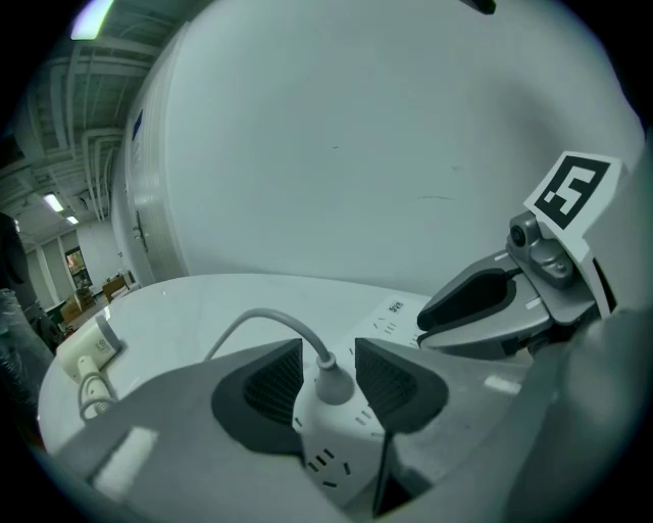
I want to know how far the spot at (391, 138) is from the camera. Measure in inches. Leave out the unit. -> 7.7
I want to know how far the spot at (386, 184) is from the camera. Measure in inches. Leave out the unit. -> 8.9
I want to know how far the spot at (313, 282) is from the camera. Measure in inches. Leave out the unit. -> 12.4
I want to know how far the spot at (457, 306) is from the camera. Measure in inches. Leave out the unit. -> 4.9
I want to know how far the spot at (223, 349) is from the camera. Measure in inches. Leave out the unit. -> 6.4
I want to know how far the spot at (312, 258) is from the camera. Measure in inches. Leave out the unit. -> 12.6
